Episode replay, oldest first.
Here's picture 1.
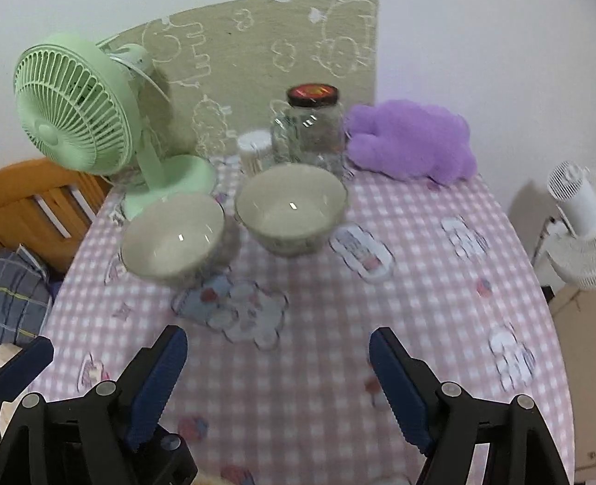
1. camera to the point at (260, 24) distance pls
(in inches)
roughly 13.2 inches
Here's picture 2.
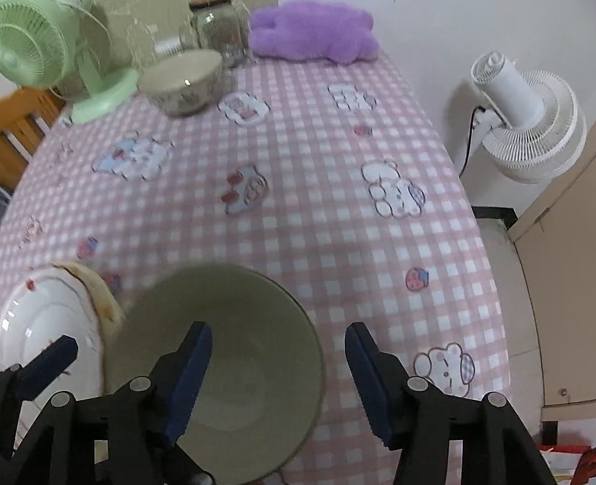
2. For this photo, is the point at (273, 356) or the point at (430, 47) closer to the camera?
the point at (273, 356)
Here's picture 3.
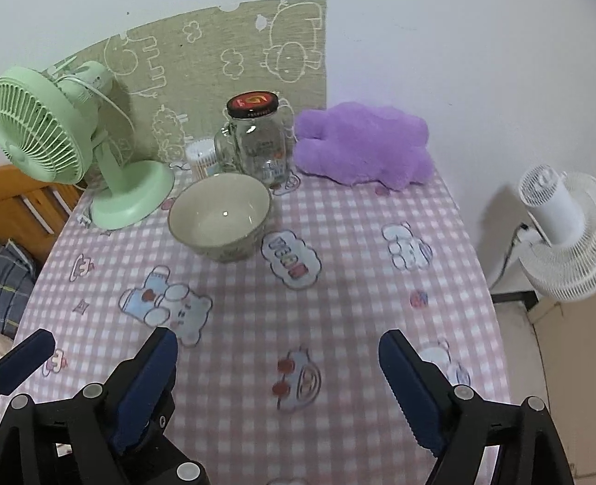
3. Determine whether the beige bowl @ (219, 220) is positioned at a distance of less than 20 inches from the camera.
yep
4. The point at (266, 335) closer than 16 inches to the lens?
yep
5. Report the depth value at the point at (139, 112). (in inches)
roughly 16.9 inches
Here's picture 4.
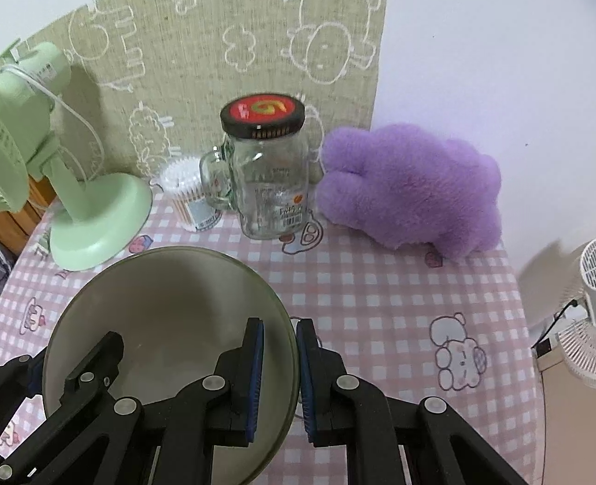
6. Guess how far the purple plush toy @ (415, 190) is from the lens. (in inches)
roughly 10.3 inches
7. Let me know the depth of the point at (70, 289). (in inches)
roughly 10.4 inches
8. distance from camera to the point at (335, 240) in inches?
roughly 12.4 inches
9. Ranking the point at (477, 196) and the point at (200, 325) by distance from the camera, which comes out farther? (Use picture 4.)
the point at (477, 196)
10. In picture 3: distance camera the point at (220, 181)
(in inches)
roughly 14.3 inches
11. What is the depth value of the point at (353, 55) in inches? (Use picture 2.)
roughly 16.2 inches
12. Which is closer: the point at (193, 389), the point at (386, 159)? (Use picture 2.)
the point at (193, 389)
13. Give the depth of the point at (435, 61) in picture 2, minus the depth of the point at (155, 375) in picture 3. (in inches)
16.9 inches
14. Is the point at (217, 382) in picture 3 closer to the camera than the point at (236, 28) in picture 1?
yep
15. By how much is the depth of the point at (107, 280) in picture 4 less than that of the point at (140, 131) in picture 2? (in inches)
9.1 inches
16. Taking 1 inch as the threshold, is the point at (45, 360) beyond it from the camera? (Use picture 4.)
yep
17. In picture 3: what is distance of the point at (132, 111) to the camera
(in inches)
roughly 16.8 inches
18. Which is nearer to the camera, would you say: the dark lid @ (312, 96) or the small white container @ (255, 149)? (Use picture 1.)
the dark lid
